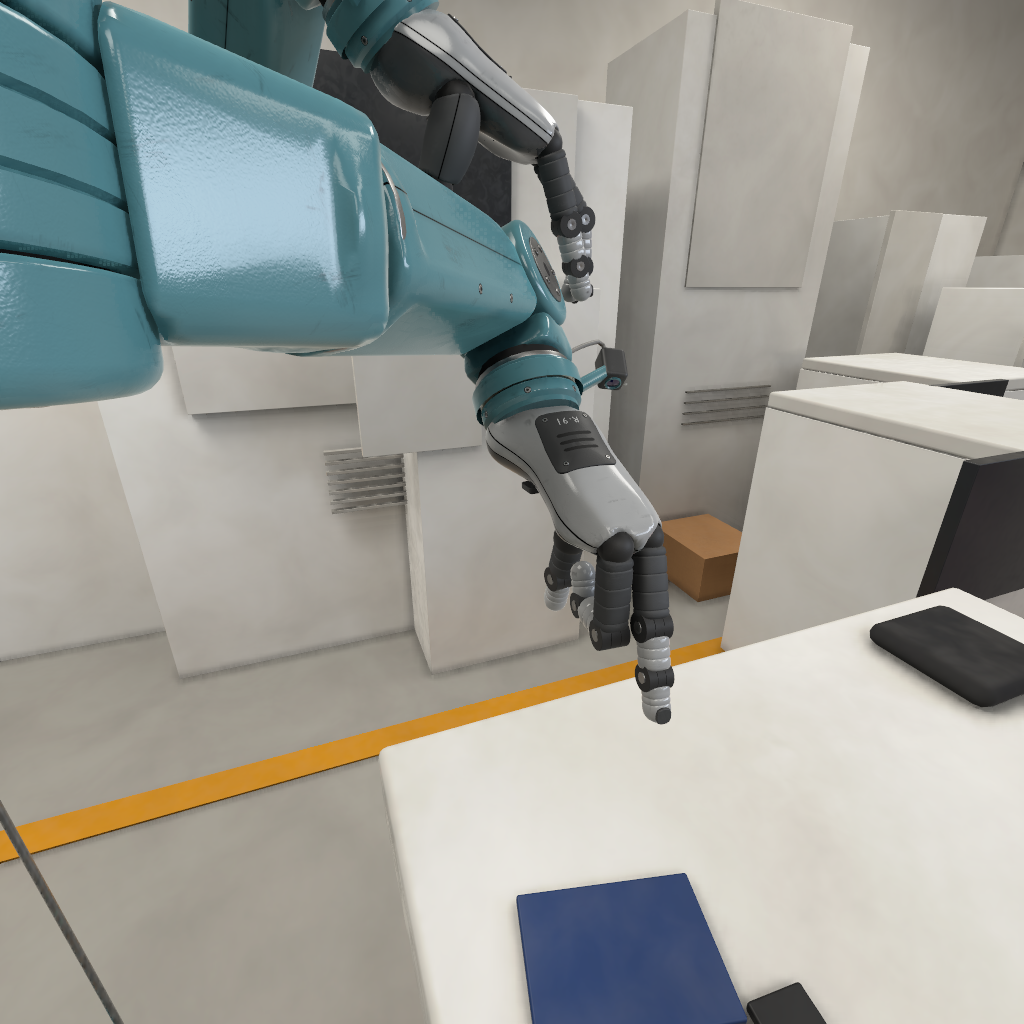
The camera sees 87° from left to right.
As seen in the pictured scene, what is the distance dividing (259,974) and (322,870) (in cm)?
22.2

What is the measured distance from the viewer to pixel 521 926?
0.37m

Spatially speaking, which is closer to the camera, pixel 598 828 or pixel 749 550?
pixel 598 828

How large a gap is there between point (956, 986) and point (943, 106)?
5.45 meters

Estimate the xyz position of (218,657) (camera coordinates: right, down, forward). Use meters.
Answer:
(-1.066, 0.529, 1.955)

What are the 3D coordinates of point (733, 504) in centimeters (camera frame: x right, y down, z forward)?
(117.8, -4.0, 286.2)

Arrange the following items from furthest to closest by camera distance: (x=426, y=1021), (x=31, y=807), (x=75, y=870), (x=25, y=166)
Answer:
(x=31, y=807) → (x=75, y=870) → (x=426, y=1021) → (x=25, y=166)

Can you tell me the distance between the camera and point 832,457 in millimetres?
1539

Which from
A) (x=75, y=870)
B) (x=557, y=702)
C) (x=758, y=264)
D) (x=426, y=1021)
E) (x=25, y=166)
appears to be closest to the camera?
(x=25, y=166)

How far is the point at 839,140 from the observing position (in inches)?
90.22

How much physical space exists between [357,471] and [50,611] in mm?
1322

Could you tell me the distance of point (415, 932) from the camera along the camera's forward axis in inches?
14.94

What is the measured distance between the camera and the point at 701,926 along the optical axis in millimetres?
373

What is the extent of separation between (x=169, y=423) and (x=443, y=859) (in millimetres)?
1644

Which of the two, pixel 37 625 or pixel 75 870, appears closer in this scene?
pixel 75 870

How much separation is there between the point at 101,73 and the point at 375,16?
0.772 feet

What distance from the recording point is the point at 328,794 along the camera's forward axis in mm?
1502

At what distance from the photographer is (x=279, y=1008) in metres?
1.06

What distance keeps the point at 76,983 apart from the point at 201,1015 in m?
0.29

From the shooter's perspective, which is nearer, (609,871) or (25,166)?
(25,166)

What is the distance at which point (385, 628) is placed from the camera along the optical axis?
2.17 m

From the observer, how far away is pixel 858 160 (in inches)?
146.51

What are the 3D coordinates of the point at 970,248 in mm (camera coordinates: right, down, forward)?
(2503, -1438, 2938)
